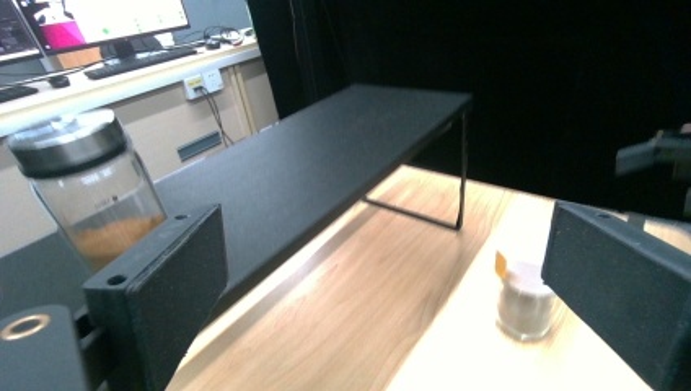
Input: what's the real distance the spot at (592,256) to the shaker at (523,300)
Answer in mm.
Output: 404 millimetres
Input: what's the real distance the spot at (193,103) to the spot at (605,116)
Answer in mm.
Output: 1655 millimetres
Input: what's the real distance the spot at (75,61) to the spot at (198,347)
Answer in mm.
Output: 1920 millimetres
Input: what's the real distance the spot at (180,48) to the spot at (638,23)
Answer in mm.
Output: 1921 millimetres
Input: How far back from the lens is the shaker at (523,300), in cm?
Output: 43.4 centimetres
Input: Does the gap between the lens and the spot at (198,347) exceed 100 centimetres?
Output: No
